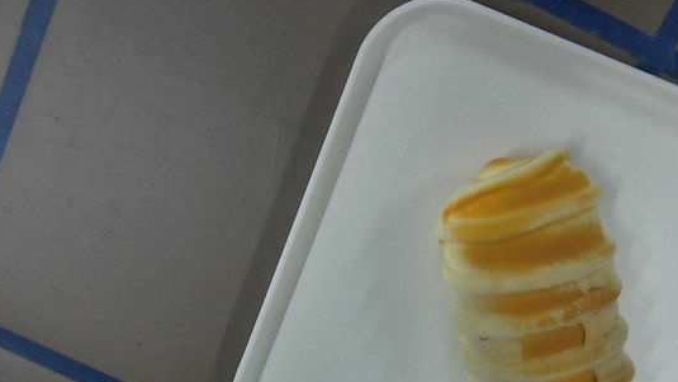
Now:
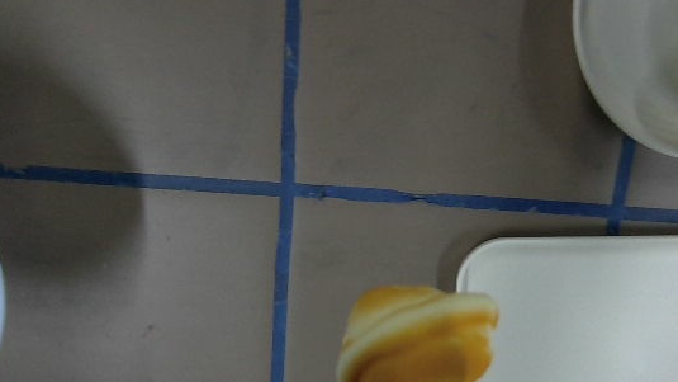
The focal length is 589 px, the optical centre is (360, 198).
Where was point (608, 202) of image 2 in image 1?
[652, 32]
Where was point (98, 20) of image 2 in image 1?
out of view
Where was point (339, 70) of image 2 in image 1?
out of view
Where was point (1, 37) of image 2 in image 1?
out of view
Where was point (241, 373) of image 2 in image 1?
out of view
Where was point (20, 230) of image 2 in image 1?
out of view
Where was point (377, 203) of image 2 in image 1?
out of view
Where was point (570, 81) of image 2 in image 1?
out of view
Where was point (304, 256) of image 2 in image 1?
out of view
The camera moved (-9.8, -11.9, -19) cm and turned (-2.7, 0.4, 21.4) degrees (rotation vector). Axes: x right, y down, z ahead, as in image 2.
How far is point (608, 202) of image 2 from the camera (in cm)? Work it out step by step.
Same point in image 1: (652, 32)
Lens distortion: small
Corrected for the turn = (652, 32) rotated by (2.7, -0.4, -21.4) degrees = (565, -94)
Parallax in y = -94 − 202 = -296 px
Pixels from centre = -94 − 198 = -292 px
Depth = (focal length × move down − pixels from centre × move ahead) ÷ parallax = (589 × (-11.9) − (-292) × (-19)) ÷ (-296) = (-7009.1 − 5548) ÷ (-296) = -12557.1 ÷ (-296) = 42.4 cm
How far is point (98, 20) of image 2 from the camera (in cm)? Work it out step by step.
Same point in image 1: out of view, so can't triangulate
Depth ≈ 37.7 cm
